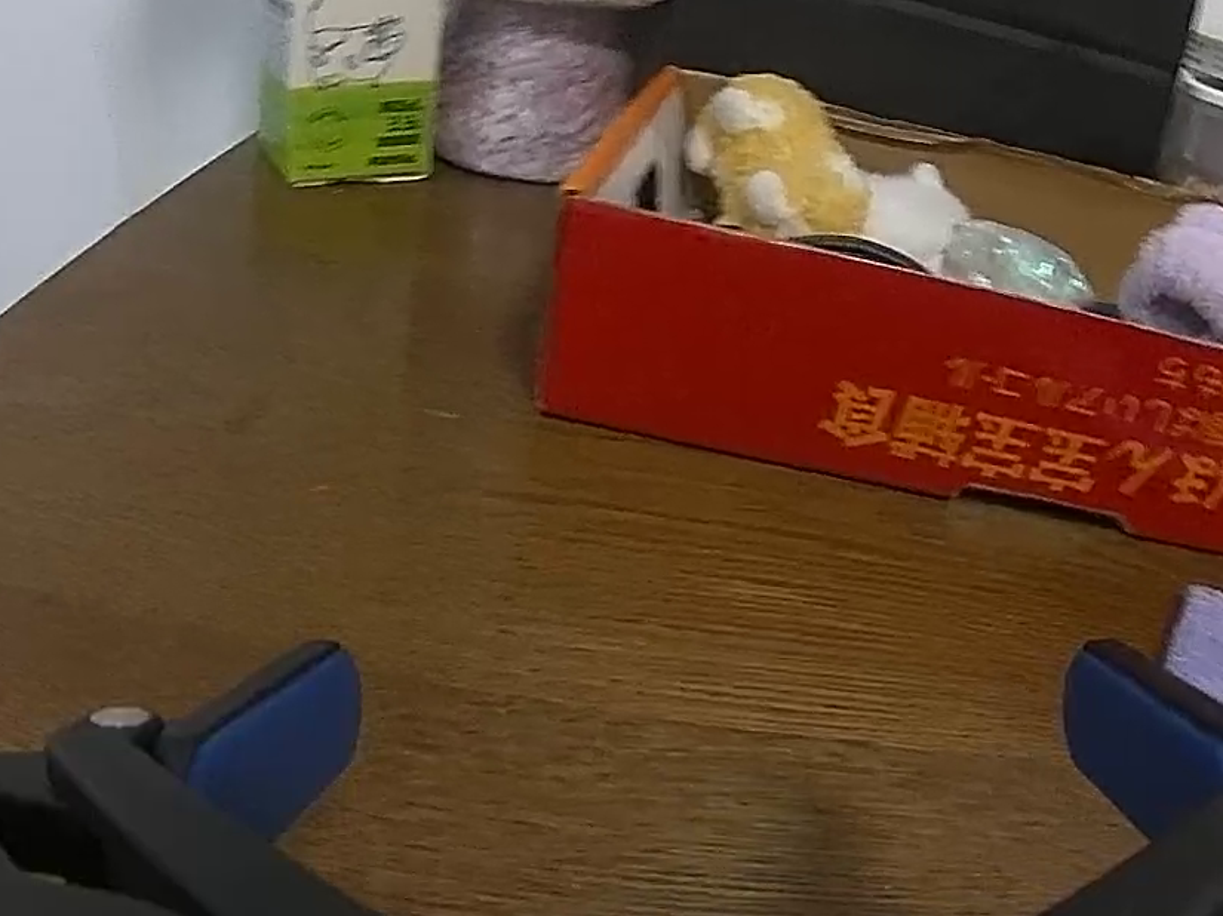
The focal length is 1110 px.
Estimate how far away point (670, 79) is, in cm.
48.2
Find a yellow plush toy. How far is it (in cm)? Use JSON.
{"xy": [764, 141], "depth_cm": 44.3}
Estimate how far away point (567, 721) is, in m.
0.22
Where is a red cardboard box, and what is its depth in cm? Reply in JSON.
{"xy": [682, 329], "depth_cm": 31.4}
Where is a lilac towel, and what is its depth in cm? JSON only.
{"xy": [1208, 276], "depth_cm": 33.3}
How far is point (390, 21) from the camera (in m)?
0.47
